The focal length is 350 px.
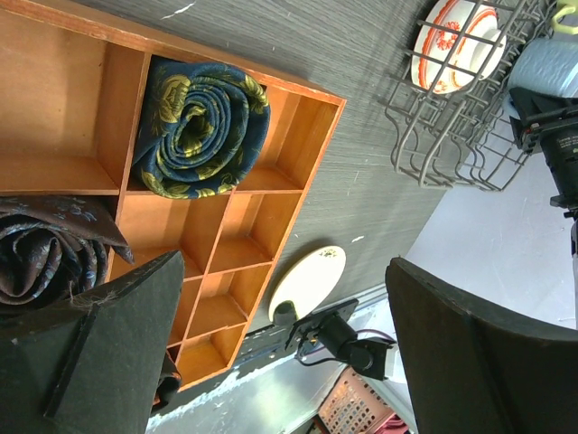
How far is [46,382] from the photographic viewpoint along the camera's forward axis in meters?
0.065

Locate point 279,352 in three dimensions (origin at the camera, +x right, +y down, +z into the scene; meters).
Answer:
(-0.018, 0.242, 0.637)

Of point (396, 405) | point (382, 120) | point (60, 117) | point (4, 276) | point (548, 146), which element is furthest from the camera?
point (396, 405)

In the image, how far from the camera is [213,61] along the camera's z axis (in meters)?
0.183

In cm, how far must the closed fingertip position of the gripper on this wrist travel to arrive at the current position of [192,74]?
10.2

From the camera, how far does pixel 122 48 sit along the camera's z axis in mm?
191

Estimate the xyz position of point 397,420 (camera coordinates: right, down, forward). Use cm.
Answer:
(30.0, 55.9, 96.7)

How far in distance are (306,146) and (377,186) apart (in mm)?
241

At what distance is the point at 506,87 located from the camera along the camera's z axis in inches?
23.88

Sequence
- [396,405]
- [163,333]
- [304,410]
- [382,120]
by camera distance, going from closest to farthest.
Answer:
[163,333] < [382,120] < [396,405] < [304,410]

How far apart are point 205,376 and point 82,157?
0.294m

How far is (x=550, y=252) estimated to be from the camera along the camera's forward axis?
2.262 ft

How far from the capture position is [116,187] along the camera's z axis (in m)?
0.209

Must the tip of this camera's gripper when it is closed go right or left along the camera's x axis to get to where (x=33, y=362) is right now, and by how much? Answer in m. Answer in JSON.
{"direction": "left", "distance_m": 0.043}

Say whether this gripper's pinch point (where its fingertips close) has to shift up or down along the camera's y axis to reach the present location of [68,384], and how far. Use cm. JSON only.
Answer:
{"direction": "down", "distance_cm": 1.7}

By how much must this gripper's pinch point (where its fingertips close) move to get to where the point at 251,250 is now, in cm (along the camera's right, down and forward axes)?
(-3.7, 1.6, 21.8)

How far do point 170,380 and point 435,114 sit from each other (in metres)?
0.487

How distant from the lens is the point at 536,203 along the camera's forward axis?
69.7cm

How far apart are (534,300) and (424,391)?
77.2 cm

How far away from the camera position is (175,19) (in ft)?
0.726

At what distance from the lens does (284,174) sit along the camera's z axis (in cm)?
34.5

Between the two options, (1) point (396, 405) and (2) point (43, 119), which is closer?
(2) point (43, 119)

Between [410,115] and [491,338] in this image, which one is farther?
[410,115]

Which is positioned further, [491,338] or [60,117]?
[60,117]

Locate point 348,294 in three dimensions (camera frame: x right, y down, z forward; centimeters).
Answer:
(11.9, 15.4, 71.8)

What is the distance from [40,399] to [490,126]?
0.813m

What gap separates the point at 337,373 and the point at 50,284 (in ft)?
3.173
